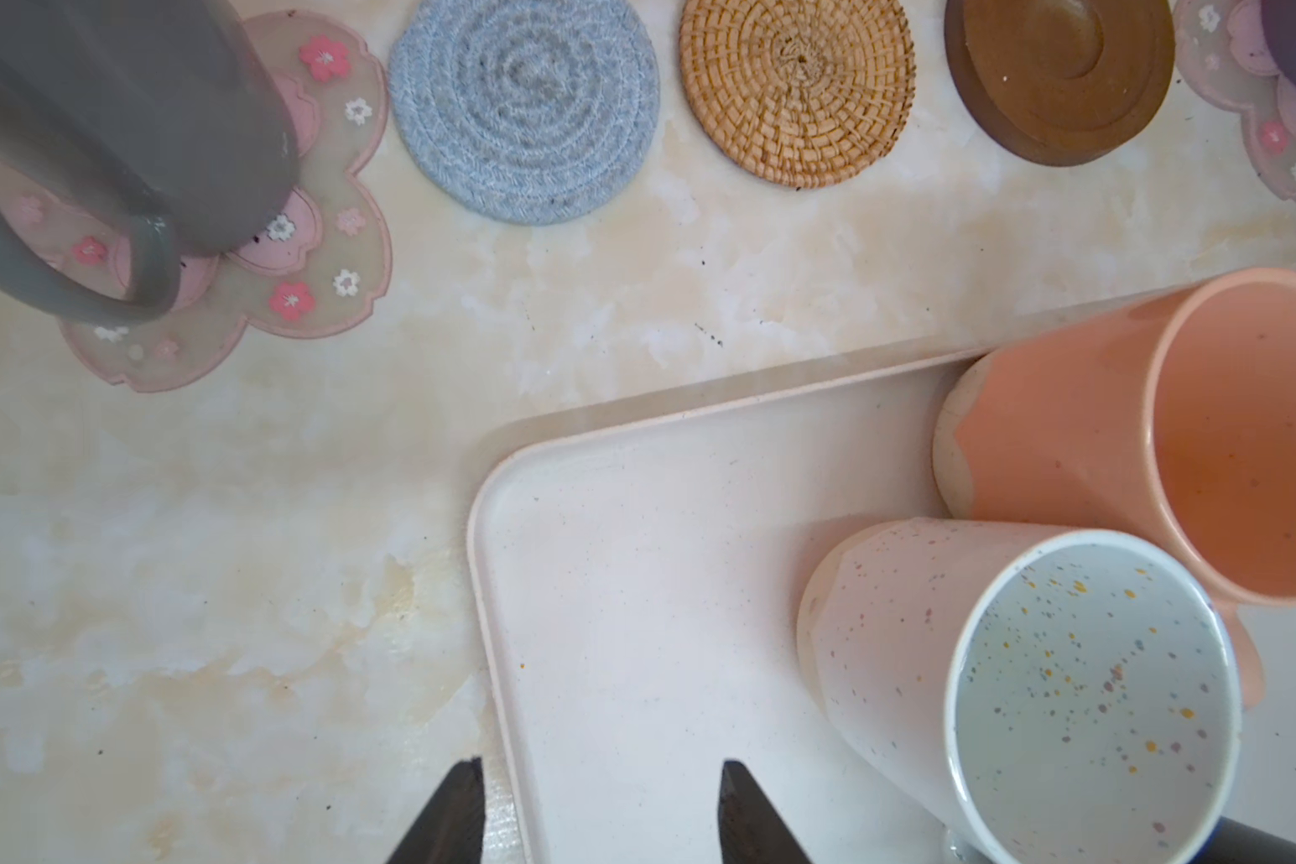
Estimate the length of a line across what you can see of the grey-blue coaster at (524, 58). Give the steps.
Physical span ≈ 10.7 cm
Edges: (391, 98), (658, 98)
Span in pixels = 658 − 391 = 267 px
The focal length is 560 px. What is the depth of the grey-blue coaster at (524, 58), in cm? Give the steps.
Distance from the camera = focal length × physical span ÷ span in pixels = 560 × 10.7 ÷ 267 = 22.4 cm
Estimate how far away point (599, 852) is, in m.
0.22
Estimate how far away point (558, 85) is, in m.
0.23
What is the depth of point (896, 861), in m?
0.23
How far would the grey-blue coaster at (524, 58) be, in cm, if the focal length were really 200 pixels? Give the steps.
Distance from the camera = focal length × physical span ÷ span in pixels = 200 × 10.7 ÷ 267 = 8.0 cm
